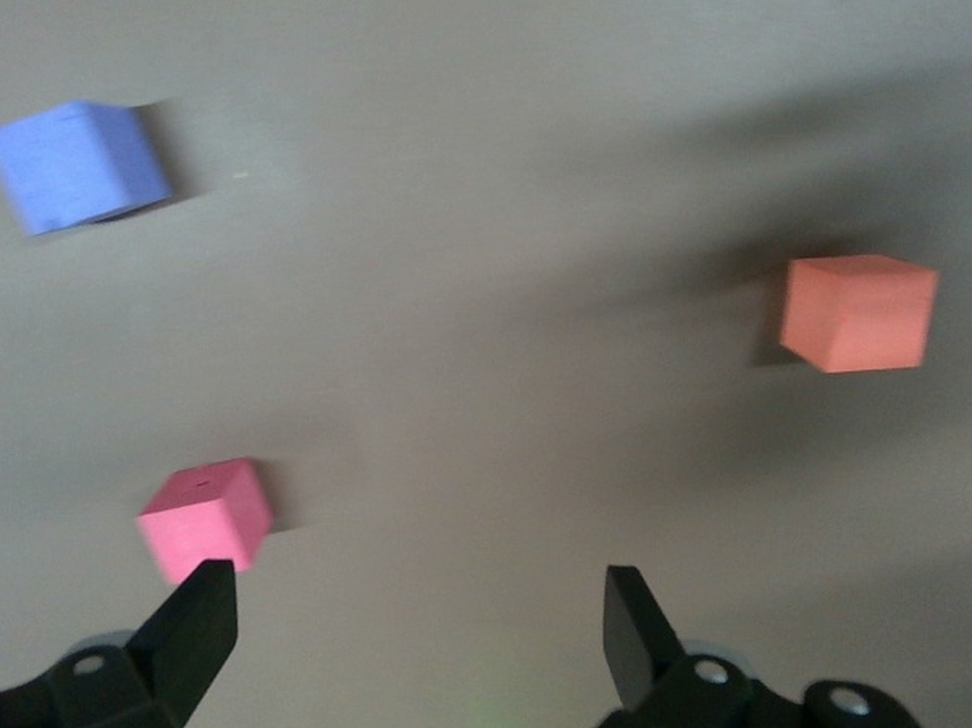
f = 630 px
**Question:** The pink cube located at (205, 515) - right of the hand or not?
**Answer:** no

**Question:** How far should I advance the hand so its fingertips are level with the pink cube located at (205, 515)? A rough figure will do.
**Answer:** 254 millimeters

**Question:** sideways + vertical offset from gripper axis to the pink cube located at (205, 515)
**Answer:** left 163 millimeters / down 64 millimeters

